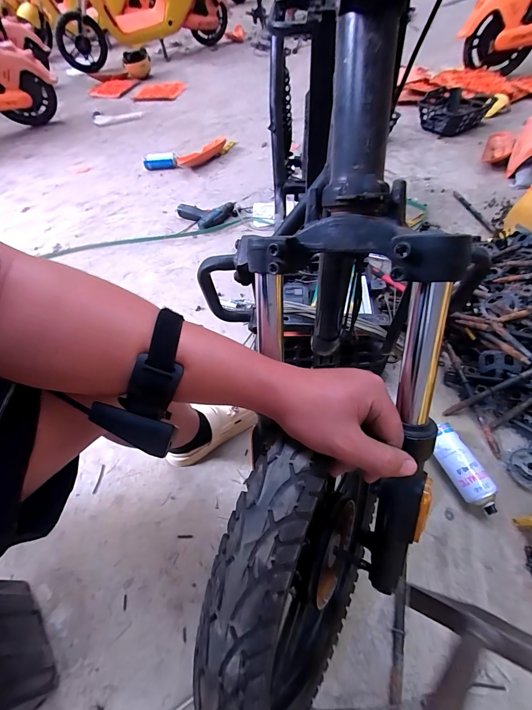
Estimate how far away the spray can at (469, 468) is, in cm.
70.6
